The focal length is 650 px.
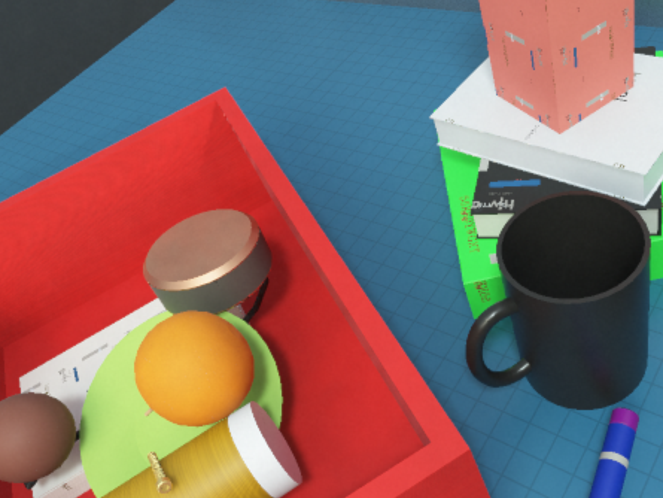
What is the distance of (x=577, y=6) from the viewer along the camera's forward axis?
1.230 feet

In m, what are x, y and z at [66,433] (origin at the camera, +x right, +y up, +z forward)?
(-0.168, -0.119, 0.440)

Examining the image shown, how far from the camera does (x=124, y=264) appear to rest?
2.046 ft

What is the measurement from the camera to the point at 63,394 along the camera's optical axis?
531 millimetres

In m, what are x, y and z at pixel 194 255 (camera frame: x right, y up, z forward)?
(-0.092, -0.005, 0.461)

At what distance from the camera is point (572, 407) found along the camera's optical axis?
0.40 metres

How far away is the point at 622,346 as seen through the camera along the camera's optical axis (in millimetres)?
348

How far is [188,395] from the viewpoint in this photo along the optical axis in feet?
1.21

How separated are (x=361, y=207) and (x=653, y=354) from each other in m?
0.29

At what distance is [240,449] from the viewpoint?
367mm

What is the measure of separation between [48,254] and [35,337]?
0.281ft

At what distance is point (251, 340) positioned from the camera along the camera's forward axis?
1.489 feet

